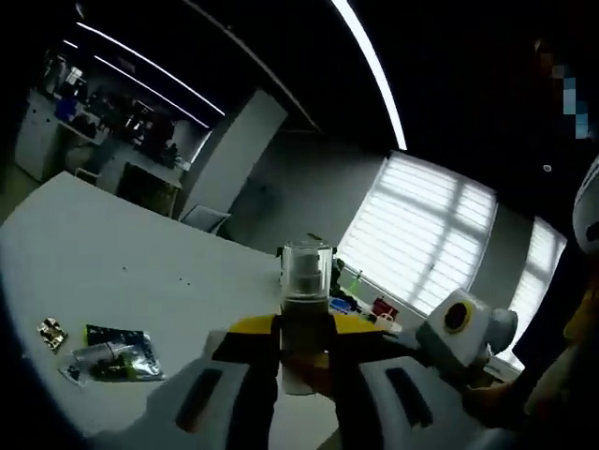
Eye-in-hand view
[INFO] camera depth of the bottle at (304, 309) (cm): 9.9
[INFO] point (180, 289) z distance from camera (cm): 49.9
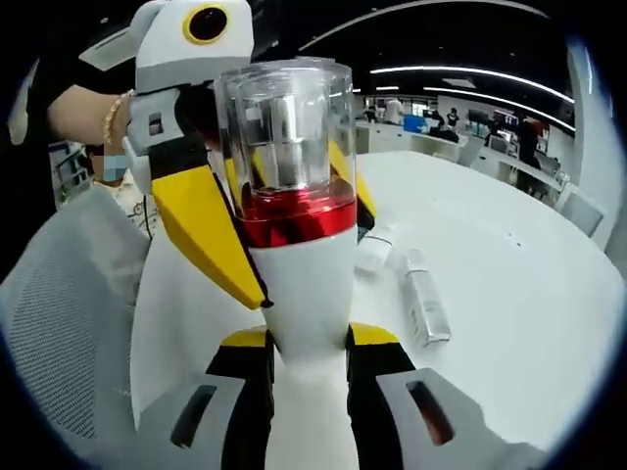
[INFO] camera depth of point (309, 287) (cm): 6.7
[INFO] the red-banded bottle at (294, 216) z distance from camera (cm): 5.8
